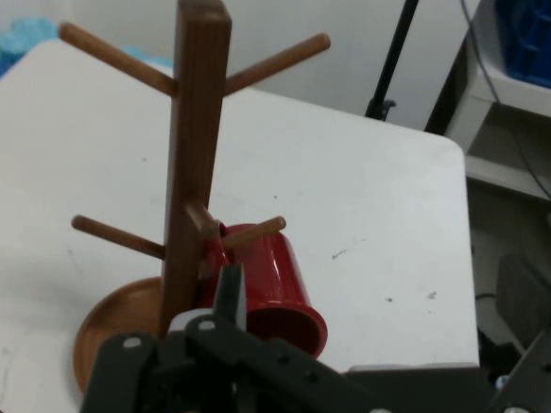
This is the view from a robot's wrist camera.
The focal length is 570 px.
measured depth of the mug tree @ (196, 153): 310 millimeters
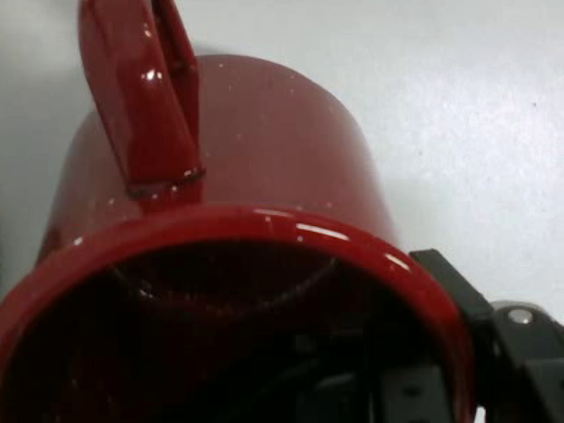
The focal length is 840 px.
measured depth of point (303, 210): 136 millimeters
